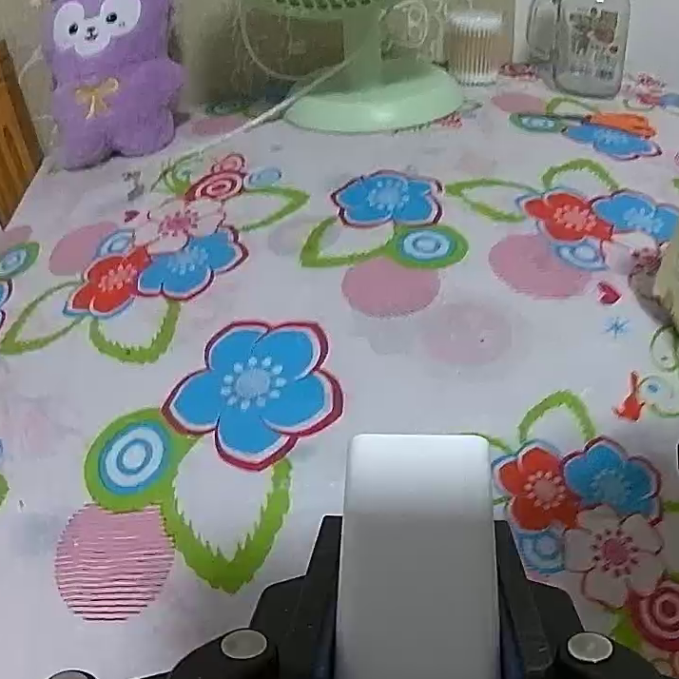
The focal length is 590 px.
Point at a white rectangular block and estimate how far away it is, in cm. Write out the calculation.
Pixel: (417, 556)
Edge pixels: (340, 564), (494, 564)
Size in pixels = 494 - 340 = 154 px
Real size: about 2.5 cm
Distance = focal length * real size / size in pixels = 590 * 2.5 / 154 = 9.6 cm
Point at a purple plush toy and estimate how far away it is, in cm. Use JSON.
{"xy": [108, 52], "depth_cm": 40.7}
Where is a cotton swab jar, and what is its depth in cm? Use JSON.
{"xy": [476, 48], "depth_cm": 52.7}
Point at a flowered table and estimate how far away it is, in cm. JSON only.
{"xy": [251, 252], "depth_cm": 34.8}
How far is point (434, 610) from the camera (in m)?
0.086
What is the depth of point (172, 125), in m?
0.483
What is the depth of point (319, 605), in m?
0.087
